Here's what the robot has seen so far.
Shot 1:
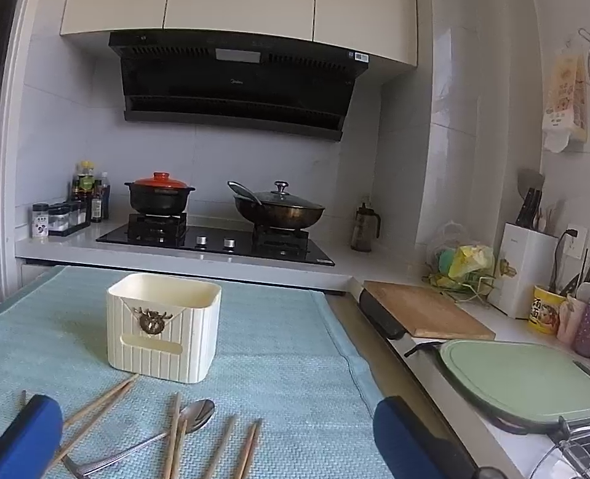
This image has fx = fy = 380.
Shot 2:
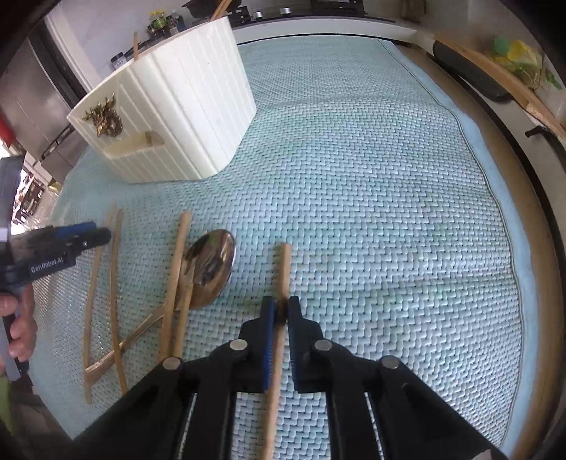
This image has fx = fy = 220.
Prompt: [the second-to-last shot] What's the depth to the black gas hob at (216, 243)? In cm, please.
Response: 131cm.

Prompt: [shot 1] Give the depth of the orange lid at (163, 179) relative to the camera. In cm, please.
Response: 134cm.

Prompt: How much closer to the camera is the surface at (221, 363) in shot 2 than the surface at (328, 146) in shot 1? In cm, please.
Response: 160cm.

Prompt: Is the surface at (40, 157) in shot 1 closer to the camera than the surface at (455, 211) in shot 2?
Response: Nope.

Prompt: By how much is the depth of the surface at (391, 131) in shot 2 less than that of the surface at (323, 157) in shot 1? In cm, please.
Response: 149cm.

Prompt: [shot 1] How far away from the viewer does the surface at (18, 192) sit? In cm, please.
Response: 104cm.

